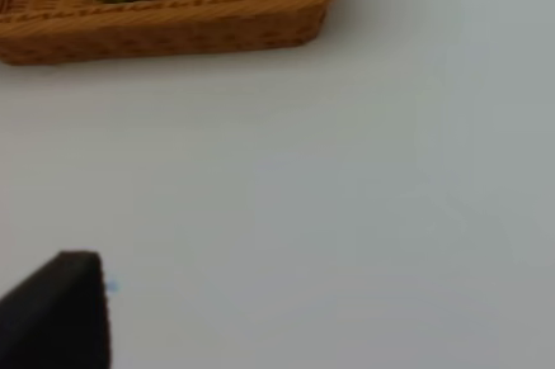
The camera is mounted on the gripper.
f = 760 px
gripper tip distance to the tan basket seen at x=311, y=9 = 38.7 centimeters
